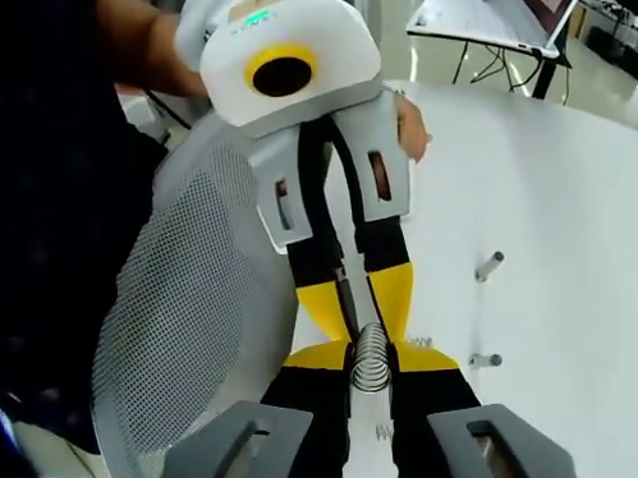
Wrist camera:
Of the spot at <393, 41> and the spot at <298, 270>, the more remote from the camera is the spot at <393, 41>.
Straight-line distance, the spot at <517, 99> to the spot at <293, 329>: 57.4 centimetres.
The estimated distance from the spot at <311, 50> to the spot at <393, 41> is 256.3 centimetres.
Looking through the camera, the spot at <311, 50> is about 7.2 centimetres away.
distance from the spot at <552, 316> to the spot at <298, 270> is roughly 29.4 centimetres
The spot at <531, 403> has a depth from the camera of 18.0 centimetres.
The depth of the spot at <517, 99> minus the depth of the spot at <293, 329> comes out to 6.9 centimetres.
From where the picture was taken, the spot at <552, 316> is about 21.3 centimetres away.
